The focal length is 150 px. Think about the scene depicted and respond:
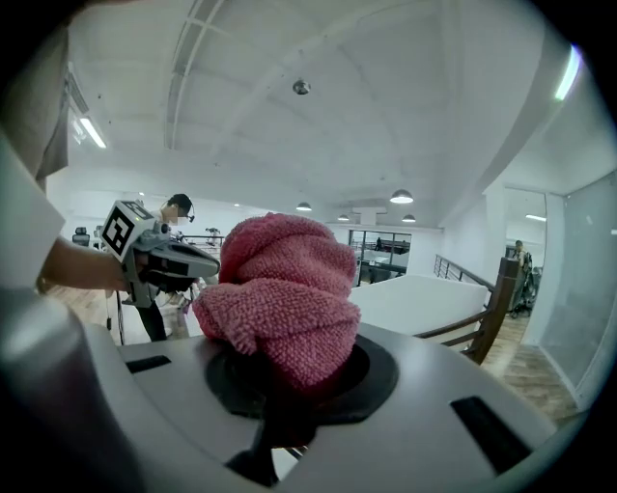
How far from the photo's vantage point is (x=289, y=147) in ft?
11.47

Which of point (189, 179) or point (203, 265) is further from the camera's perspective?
point (189, 179)

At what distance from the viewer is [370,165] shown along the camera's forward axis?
3804mm

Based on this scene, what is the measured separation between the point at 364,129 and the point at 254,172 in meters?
3.73

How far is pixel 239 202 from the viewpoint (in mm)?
4859

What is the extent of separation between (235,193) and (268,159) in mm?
1686

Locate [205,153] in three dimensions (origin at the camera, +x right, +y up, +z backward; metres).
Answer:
(-3.138, 2.809, -3.417)

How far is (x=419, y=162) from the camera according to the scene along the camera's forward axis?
306.5 cm

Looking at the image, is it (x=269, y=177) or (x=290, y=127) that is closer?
(x=290, y=127)

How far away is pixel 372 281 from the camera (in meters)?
8.17

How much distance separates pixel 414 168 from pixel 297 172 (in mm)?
3705

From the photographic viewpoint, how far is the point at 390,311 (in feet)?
5.39

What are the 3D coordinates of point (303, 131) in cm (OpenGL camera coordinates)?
(-10.4, 273.3, -293.7)

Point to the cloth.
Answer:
(284, 298)

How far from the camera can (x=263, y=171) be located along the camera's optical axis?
15.480 feet

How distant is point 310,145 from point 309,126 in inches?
24.16

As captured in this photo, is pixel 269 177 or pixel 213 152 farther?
pixel 269 177

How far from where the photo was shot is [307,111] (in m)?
2.35
